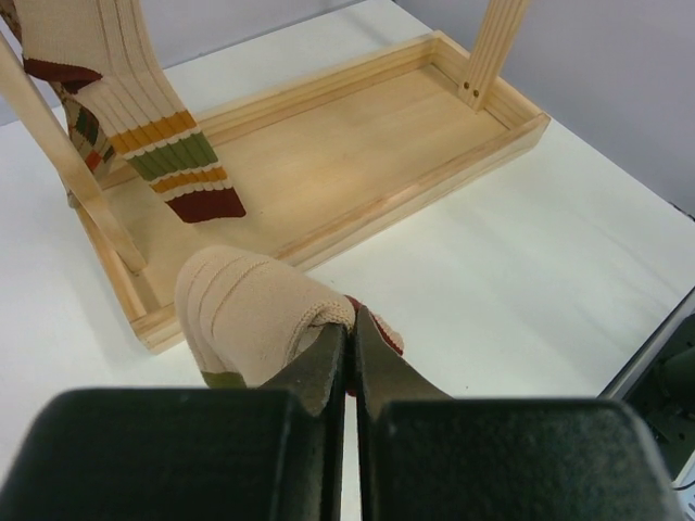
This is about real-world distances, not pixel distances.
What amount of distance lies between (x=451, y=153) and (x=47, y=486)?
1.981ft

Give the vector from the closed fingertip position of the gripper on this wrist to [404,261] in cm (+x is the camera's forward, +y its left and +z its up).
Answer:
(34.8, -6.1, 2.0)

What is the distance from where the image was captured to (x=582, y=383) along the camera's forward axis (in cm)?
44.0

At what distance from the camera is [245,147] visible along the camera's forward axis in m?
0.56

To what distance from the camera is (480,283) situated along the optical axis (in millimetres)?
490

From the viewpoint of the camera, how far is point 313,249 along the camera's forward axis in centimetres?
44.5

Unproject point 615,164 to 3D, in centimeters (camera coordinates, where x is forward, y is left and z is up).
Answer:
(61.8, -38.4, 14.4)

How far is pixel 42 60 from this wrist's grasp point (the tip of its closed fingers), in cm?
26.5

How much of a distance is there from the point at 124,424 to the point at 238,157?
55.1cm

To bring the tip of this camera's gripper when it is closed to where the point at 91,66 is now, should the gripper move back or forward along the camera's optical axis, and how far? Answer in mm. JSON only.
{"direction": "forward", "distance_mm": 124}

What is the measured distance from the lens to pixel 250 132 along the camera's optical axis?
570 millimetres

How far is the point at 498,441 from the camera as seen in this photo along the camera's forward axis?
0.03 m

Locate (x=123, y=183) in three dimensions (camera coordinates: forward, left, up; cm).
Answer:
(50.8, 27.7, 9.5)

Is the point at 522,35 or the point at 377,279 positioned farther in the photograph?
the point at 522,35

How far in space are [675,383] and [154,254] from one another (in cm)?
55.6

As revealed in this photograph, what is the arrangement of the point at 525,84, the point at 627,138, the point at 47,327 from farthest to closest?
1. the point at 525,84
2. the point at 627,138
3. the point at 47,327

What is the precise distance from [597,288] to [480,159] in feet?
0.69

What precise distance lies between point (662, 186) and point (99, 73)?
73.1cm

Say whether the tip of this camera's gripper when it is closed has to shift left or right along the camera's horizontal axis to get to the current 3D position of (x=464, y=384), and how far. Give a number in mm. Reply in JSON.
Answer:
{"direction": "right", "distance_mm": 113}

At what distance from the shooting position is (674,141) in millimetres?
597

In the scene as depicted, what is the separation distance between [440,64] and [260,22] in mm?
313

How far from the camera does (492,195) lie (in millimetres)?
563

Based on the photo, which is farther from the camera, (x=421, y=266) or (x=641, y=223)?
(x=641, y=223)

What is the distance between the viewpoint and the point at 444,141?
1.972ft

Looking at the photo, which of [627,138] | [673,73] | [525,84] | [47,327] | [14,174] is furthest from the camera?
[525,84]

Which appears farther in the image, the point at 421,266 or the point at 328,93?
the point at 328,93

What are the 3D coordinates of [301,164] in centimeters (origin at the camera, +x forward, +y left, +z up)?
(55.3, 6.8, 12.8)
